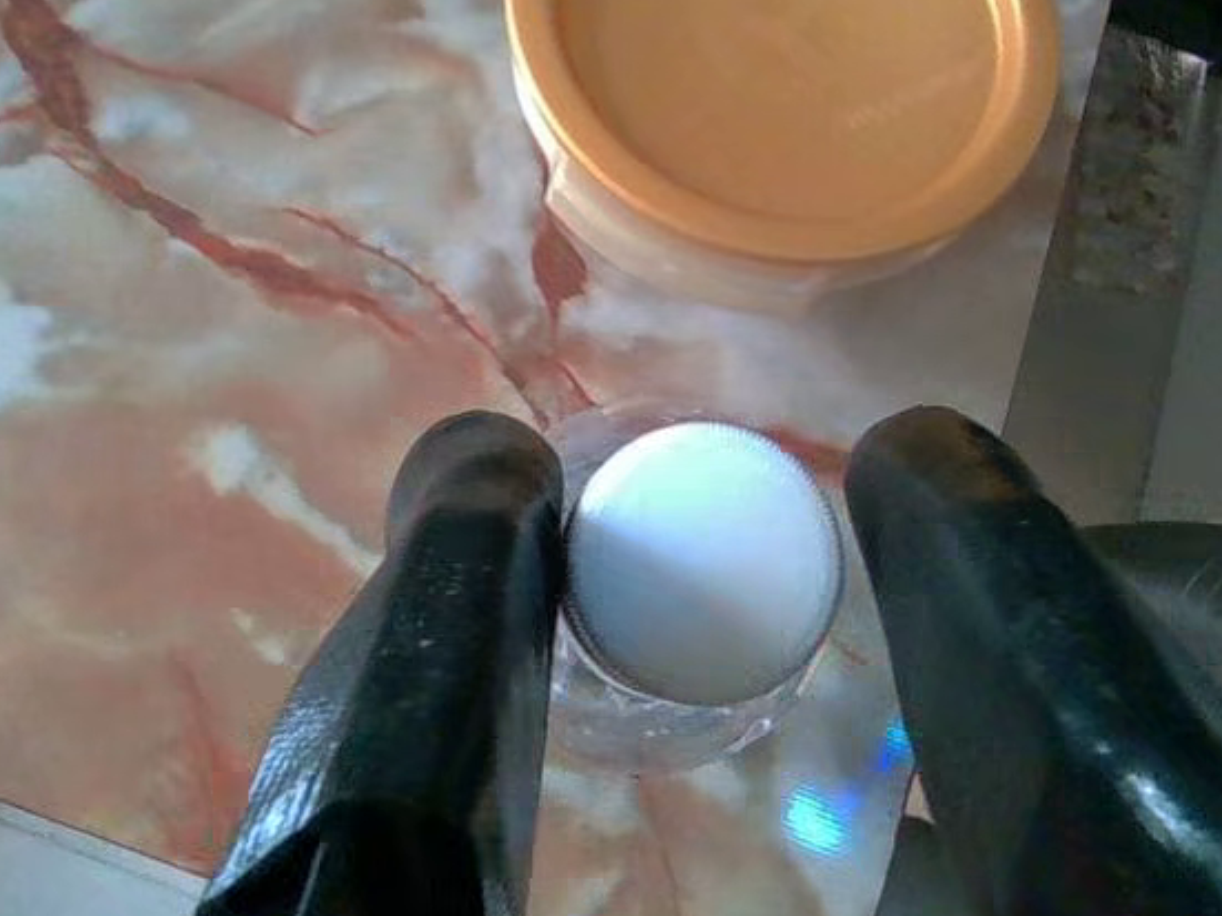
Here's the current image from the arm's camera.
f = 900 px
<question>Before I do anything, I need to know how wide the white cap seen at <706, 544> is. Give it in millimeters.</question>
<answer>28 mm</answer>
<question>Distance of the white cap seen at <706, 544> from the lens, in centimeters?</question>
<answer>8.9 cm</answer>
